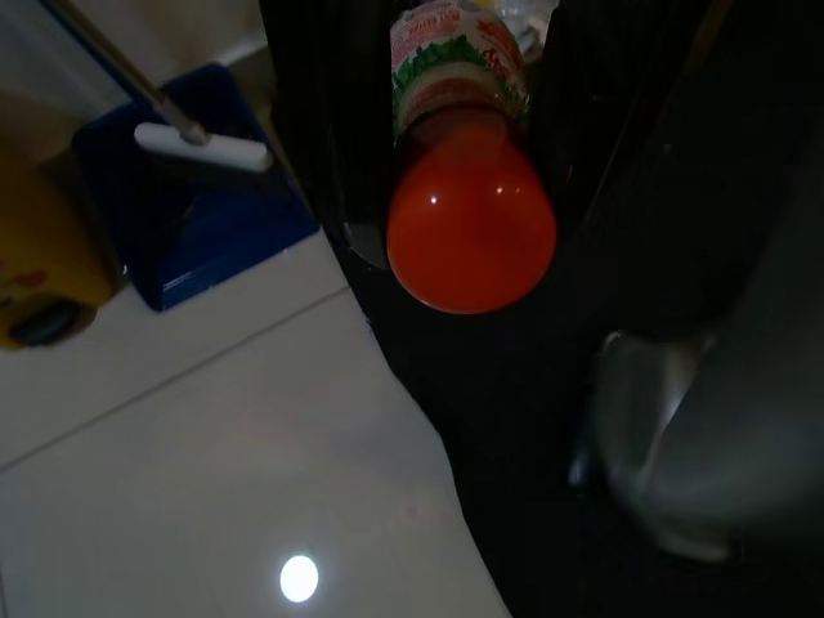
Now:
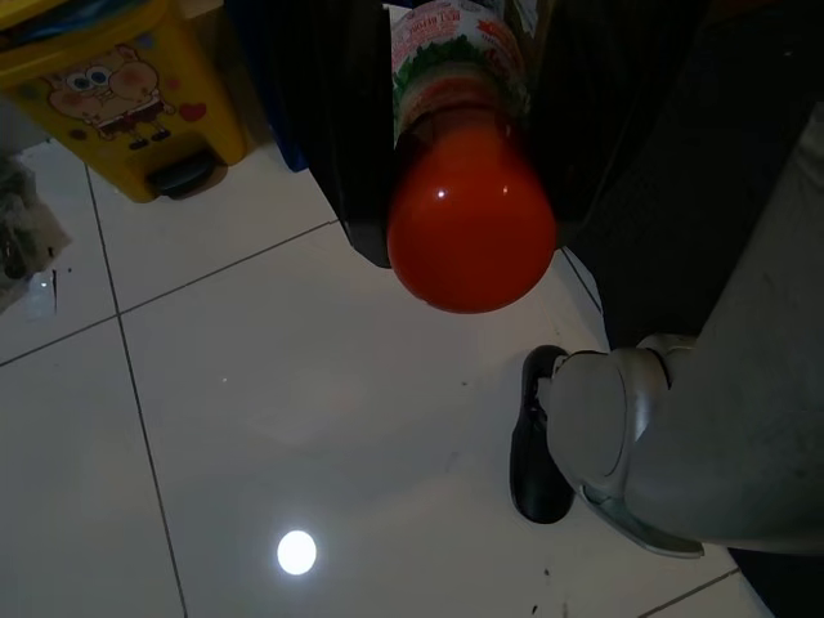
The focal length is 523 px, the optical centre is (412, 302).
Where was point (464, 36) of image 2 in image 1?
moved
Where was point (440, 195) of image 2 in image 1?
moved
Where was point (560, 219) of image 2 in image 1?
on the gripper
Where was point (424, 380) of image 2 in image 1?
hidden
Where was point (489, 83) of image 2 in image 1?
on the gripper
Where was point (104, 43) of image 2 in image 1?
out of view
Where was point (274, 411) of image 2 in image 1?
hidden
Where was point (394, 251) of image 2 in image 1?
on the gripper
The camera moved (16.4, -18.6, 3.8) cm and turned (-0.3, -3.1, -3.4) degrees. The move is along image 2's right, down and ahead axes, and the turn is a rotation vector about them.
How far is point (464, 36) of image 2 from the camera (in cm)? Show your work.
Match in image 1: it moved, so can't triangulate
Depth by eye ≈ 10.0 cm
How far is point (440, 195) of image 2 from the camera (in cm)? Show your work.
Match in image 1: it moved, so can't triangulate
Depth by eye ≈ 6.9 cm
